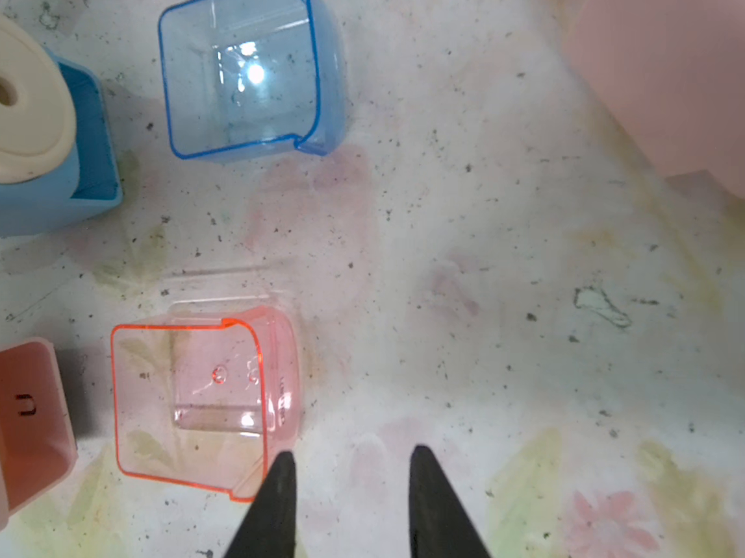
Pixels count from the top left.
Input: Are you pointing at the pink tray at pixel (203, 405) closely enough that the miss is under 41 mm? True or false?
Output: False
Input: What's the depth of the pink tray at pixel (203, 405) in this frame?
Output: Roughly 180 mm
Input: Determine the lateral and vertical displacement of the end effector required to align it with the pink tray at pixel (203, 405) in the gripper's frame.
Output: Left 61 mm, down 54 mm
